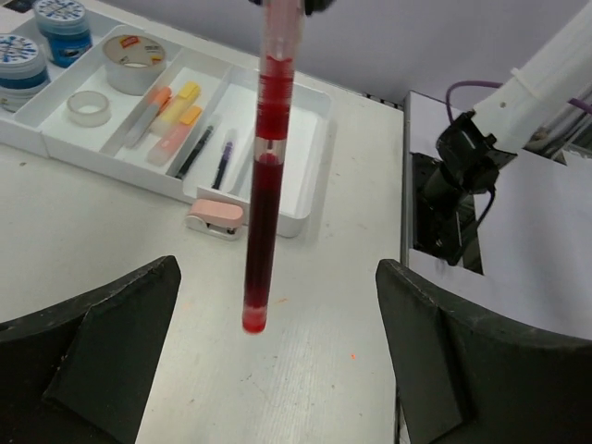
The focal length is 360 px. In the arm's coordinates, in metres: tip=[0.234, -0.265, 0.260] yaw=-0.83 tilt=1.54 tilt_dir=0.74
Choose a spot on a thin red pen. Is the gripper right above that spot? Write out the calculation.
Thin red pen: pixel (280, 42)
Spot straight below the gripper: (221, 398)
Error right in the picture ≈ -0.018 m (as if seen from straight overhead; perspective puts the point's pixel right of the landing spot)
Error up in the picture ≈ 0.015 m
Picture right, in the arm's axes = (cos(yaw), sin(yaw)) = (cos(-0.83), sin(-0.83)) = (0.675, -0.738)
Picture up, in the arm's axes = (-sin(yaw), cos(yaw)) = (0.738, 0.675)
Move = error right × picture right + error up × picture up = -0.018 × (0.675, -0.738) + 0.015 × (0.738, 0.675) = (-0.001, 0.023) m
Goal = tip + move = (0.234, -0.265) + (-0.001, 0.023) = (0.233, -0.242) m
Distance to move = √((-0.001)² + 0.023²) = 0.023 m
Lined up (within 0.02 m)? 0.023 ≥ 0.02, so no
